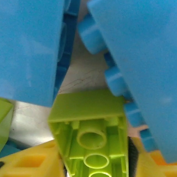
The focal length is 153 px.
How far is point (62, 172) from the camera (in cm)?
7.5
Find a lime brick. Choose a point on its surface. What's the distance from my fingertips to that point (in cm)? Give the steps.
Where the fingertips would meet: at (97, 145), depth ≈ 9.3 cm
Lime brick: at (89, 122), depth ≈ 6.5 cm
Forward = object depth - fingertip depth = 6.5 - 9.3 = -2.8 cm
Right of the fingertips ≈ -0.4 cm
Down from the fingertips ≈ -2.0 cm
Straight-line distance = √(forward² + right² + down²) = √((-2.8)² + (-0.4)² + (-2.0)²) = 3.5 cm
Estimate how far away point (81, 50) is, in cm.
6.8
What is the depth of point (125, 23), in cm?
3.1
